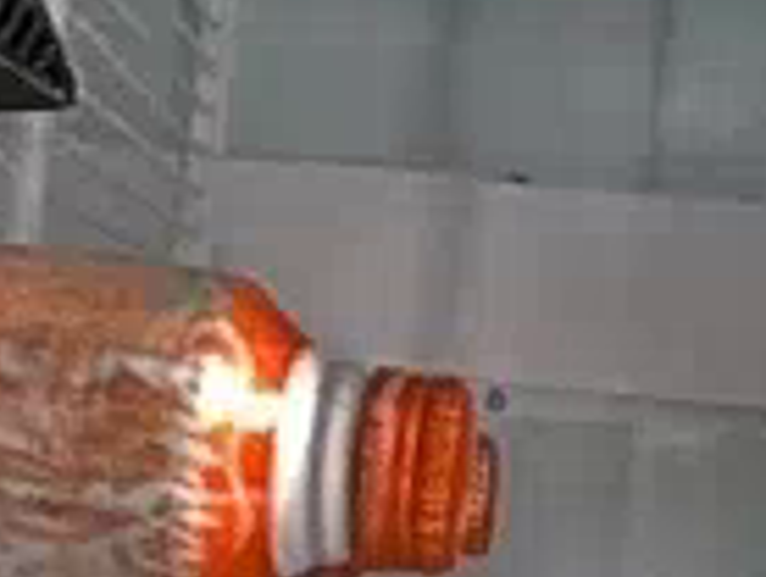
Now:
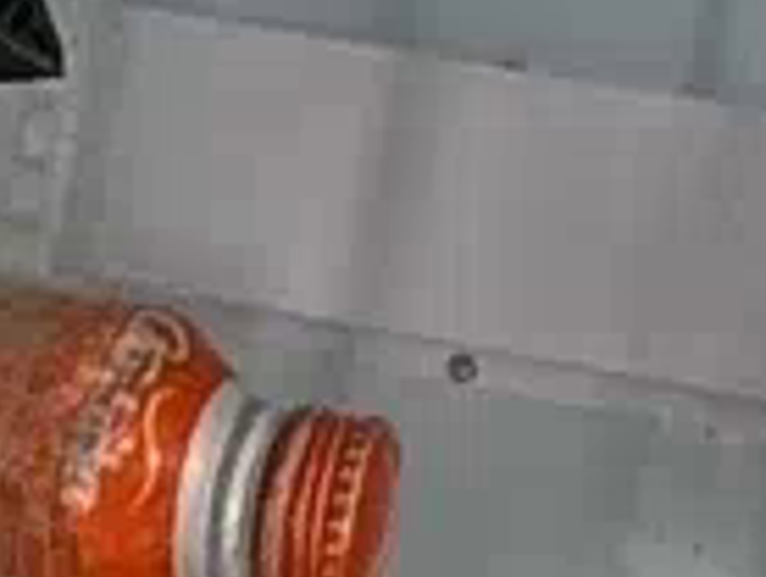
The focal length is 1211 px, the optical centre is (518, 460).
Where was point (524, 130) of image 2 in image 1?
[531, 229]
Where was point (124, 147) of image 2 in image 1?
[246, 261]
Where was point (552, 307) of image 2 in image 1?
[561, 352]
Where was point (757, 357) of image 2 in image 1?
[708, 376]
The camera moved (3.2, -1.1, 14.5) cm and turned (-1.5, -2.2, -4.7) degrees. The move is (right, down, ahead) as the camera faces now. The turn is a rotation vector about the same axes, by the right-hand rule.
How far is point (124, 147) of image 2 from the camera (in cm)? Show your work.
In image 1: (246, 261)
Lens distortion: small
Without the rotation = (246, 261) rotated by (1.5, 2.2, 4.7) degrees = (312, 210)
Parallax in x = 312 − 124 = 188 px
Pixels from centre = 312 − 518 = -206 px
Depth = (focal length × move right − pixels from centre × move ahead) ÷ parallax = (1211 × 3.2 − (-206) × 14.5) ÷ 188 = (3875.2 − (-2987)) ÷ 188 = 6862.2 ÷ 188 = 36.5 cm
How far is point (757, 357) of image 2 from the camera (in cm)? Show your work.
In image 1: (708, 376)
Lens distortion: small
Without the rotation = (708, 376) rotated by (1.5, 2.2, 4.7) degrees = (764, 361)
Parallax in x = 764 − 757 = 7 px, too small to triangulate
Depth by eye ≈ 35.0 cm
